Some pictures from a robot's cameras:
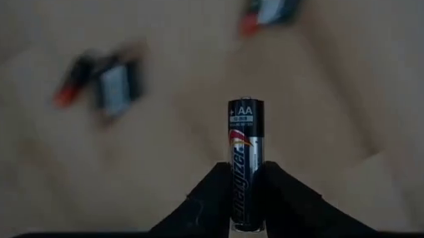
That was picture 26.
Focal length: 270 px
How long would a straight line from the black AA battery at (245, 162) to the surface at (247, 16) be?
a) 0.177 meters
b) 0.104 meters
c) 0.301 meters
a

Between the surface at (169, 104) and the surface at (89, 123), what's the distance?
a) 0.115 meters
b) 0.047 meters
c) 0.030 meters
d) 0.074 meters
d

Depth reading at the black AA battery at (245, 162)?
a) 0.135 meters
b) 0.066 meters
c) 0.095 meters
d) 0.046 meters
c

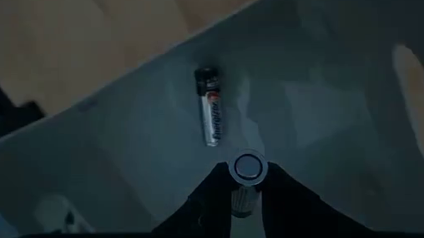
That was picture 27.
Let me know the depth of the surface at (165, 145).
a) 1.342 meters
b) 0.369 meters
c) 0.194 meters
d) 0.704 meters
c

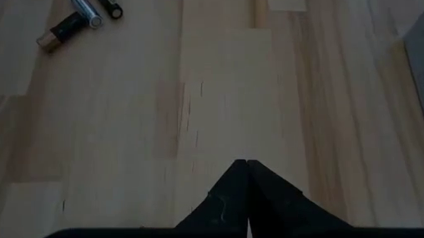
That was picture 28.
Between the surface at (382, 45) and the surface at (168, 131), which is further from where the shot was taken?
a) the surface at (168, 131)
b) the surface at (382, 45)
b

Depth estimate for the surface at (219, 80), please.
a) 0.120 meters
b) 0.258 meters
b

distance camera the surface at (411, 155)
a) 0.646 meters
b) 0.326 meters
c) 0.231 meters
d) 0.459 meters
c

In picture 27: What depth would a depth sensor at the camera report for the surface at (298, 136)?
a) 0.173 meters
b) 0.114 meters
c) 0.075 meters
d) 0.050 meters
a

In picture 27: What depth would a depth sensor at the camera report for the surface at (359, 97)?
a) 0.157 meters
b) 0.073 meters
a

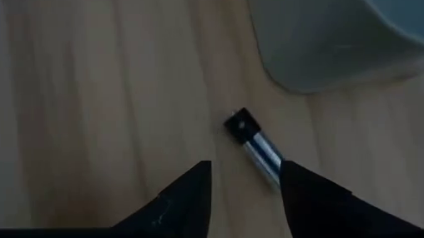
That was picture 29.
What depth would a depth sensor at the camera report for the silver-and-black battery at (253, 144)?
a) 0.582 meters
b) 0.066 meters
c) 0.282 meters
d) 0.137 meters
d

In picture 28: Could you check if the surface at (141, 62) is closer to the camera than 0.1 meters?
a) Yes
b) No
b

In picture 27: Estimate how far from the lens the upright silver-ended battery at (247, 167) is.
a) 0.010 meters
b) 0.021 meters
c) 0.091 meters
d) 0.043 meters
c

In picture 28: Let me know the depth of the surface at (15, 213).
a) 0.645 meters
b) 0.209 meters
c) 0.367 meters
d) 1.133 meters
b

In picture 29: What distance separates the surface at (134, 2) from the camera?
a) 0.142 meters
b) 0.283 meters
a

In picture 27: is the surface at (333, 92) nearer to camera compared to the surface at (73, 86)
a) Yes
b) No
a

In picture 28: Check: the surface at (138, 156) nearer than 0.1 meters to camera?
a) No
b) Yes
a

